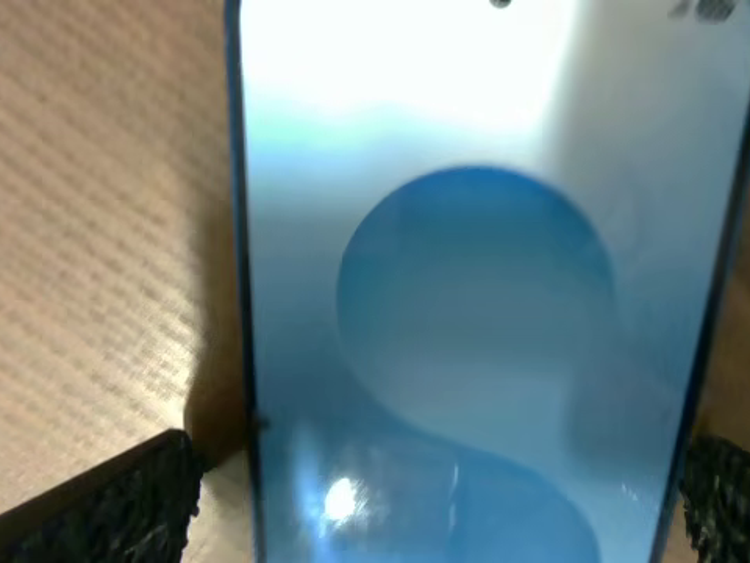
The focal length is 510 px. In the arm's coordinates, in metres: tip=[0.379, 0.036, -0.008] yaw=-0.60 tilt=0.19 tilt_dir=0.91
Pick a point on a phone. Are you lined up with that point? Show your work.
Phone: at (496, 146)
Spot straight below the gripper: (441, 456)
Gap right in the image ≈ 0.008 m
Gap up in the image ≈ 0.057 m
Image right, in the arm's axes = (cos(yaw), sin(yaw)) = (cos(-0.60), sin(-0.60)) = (0.825, -0.565)
Image up, in the arm's axes = (-sin(yaw), cos(yaw)) = (0.565, 0.825)
Move = gap right · image right + gap up · image up = 0.008 · (0.825, -0.565) + 0.057 · (0.565, 0.825) = (0.039, 0.043) m
New position = tip + move = (0.379, 0.036) + (0.039, 0.043) = (0.418, 0.079) m
Distance to move = √(0.039² + 0.043²) = 0.058 m
Lined up (within 0.02 m)? 0.058 ≥ 0.02, so no
